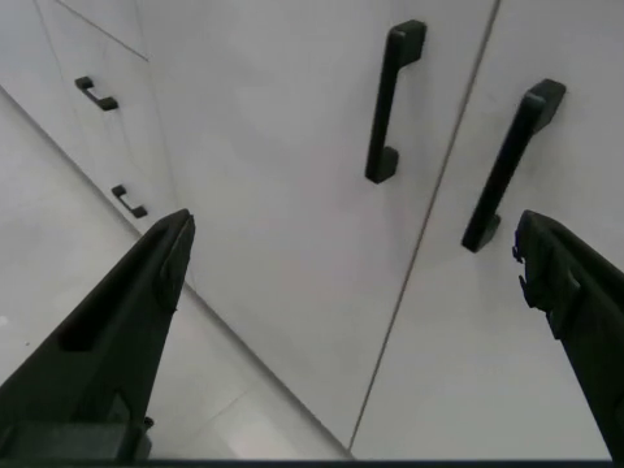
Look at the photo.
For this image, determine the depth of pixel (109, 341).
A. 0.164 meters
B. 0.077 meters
B. 0.077 meters
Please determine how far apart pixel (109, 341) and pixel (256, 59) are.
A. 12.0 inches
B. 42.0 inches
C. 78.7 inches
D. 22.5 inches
A. 12.0 inches
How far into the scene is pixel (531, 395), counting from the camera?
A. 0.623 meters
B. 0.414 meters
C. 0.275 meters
C. 0.275 meters
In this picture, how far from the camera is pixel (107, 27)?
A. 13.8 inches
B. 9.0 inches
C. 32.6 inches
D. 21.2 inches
D. 21.2 inches
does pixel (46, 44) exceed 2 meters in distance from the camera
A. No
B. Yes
A. No
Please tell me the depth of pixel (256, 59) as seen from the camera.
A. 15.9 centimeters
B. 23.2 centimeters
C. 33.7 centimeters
C. 33.7 centimeters
